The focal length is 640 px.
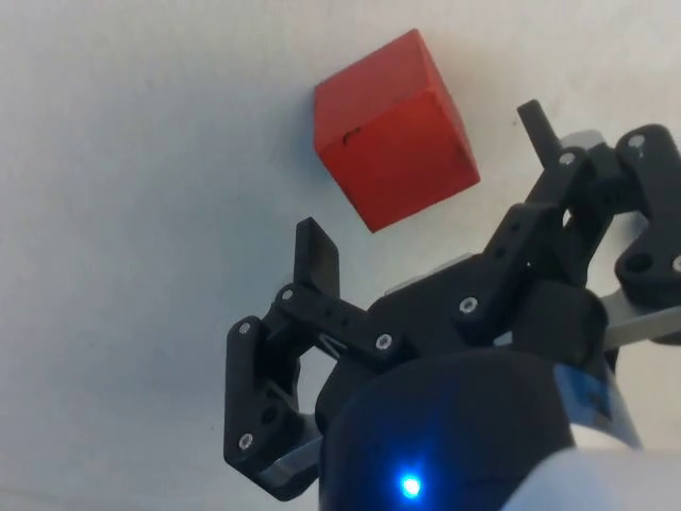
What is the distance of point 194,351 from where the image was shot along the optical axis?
0.394m

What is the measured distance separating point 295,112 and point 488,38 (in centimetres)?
8.8

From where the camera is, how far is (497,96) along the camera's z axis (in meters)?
0.286

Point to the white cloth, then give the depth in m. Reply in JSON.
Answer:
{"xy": [128, 161], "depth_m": 0.304}

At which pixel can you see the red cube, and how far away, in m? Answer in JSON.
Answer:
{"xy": [394, 128], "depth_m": 0.238}

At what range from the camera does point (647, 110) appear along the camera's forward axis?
0.958 feet

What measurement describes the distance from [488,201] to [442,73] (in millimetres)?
74

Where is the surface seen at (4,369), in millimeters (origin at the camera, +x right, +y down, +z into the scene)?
(-207, 63, 400)

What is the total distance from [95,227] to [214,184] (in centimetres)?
6.8

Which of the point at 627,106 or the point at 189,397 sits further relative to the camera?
the point at 189,397

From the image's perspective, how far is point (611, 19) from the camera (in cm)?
26.5

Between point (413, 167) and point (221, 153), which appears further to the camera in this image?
point (221, 153)

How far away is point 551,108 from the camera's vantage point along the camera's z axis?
0.290 metres

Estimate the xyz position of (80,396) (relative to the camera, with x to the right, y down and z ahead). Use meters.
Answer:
(-0.169, 0.083, 0.420)

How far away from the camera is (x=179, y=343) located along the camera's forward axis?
388 mm

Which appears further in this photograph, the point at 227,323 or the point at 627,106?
the point at 227,323

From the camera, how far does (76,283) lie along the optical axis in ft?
1.162

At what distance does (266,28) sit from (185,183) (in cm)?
8.7

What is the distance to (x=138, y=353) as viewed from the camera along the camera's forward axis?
1.291 feet
